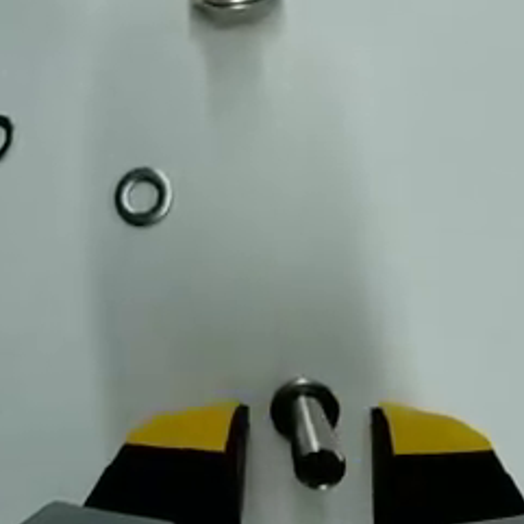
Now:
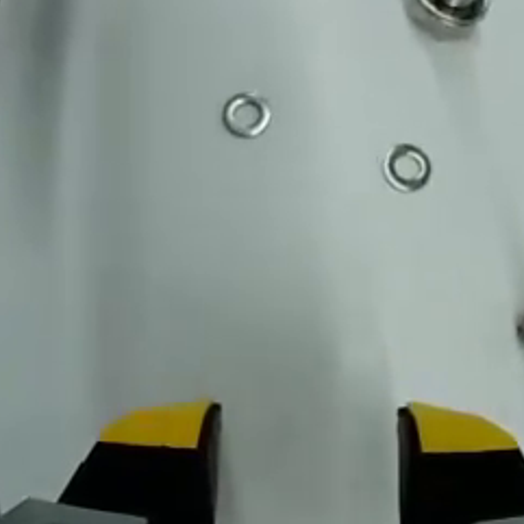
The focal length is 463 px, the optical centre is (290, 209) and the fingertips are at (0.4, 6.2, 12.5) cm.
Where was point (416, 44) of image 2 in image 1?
[191, 36]
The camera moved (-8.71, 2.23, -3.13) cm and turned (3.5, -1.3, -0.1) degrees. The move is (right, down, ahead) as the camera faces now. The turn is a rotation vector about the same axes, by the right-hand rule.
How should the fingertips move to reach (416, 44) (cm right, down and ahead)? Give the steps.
Match in image 1: (191, 36)
Lens distortion: noticeable, but triangulation still works here
With the camera's turn undone = (191, 36) rotated by (-3.5, 1.3, 0.1) degrees = (204, 68)
Parallax in x = 204 − 416 = -212 px
Pixels from centre = 204 − 290 = -86 px
Depth = (focal length × move right − pixels from centre × move ahead) / parallax = (463 × (-8.71) − (-86) × (-3.13)) / (-212) = (-4032.73 − 269.18) / (-212) = -4301.91 / (-212) = 20.3 cm
Right of the camera ≈ 5.9 cm
Down from the camera ≈ -7.8 cm
Offset = (right, down, depth) − fingertips = (5.9, -7.8, 20.3) − (0.4, 6.2, 12.5) = (5.5, -14.0, 7.8) cm
Is that point where the fingertips would close? no
